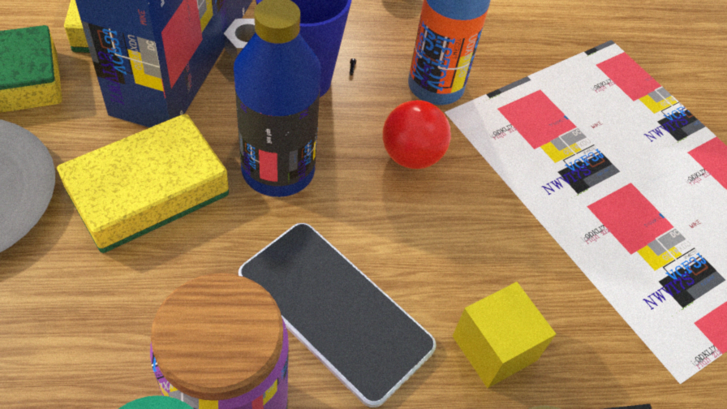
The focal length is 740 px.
which one closer to camera, the cube at pixel 502,333 or the jar at pixel 221,345? Answer: Looking at the cube at pixel 502,333 and the jar at pixel 221,345, the camera sits closer to the jar.
What's the depth of the sponge at pixel 144,182 in this frame, in centimetres? Answer: From the lens, the sponge at pixel 144,182 is about 56.1 cm away.
Given the spot at pixel 520,363 and the spot at pixel 337,107, return the one farther from the camera. Answer: Between the spot at pixel 520,363 and the spot at pixel 337,107, the one lying at greater depth is the spot at pixel 337,107.
Give me the range from the camera to the spot at pixel 88,118. Use centimetres. Answer: In camera coordinates, the spot at pixel 88,118 has a depth of 63.2 cm.
If you measured from the camera, how much farther would the spot at pixel 413,29 be than the spot at pixel 436,59, in centimetres? Answer: The depth gap between the spot at pixel 436,59 and the farther spot at pixel 413,29 is 9.9 cm.
the depth at the spot at pixel 713,175, in centimetres? Answer: The spot at pixel 713,175 is at a depth of 65.9 cm.
What distance is the spot at pixel 667,253 from the camera at, in centimetres? Answer: Relative to the camera, the spot at pixel 667,253 sits at a depth of 60.6 cm.
